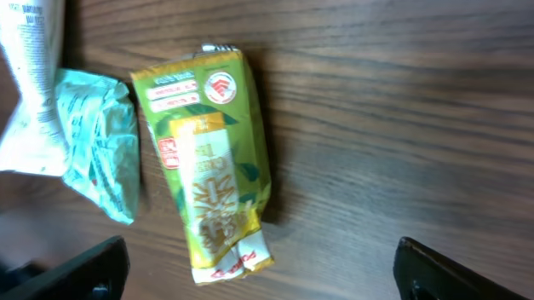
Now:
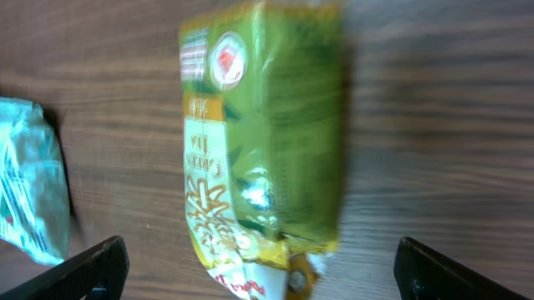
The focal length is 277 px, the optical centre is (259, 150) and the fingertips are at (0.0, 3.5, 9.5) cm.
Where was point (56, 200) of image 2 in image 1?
[131, 168]
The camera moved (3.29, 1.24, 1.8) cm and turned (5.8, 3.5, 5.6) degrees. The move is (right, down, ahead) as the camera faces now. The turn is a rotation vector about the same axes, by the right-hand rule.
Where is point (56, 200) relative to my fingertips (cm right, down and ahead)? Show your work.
Match in image 1: (131, 168)
Lens distortion: small
Without the rotation = (131, 168) rotated by (-5.8, -3.5, -5.6) degrees = (112, 211)
Disparity in x = 112 - 56 = 56 px
Pixels from centre = 112 - 259 = -147 px
Depth = (focal length · move right - pixels from centre · move ahead) / disparity = (277 · 3.29 - (-147) · 1.8) / 56 = (911.33 - (-264.6)) / 56 = 1175.93 / 56 = 21.0 cm
Right of the camera ≈ -15.6 cm
Down from the camera ≈ 3.9 cm
From the fingertips = (right, down, depth) - fingertips = (-15.6, 3.9, 21.0) - (0.0, 3.5, 9.5) = (-15.6, 0.4, 11.5) cm
If I closed now, would that point be between the fingertips? no
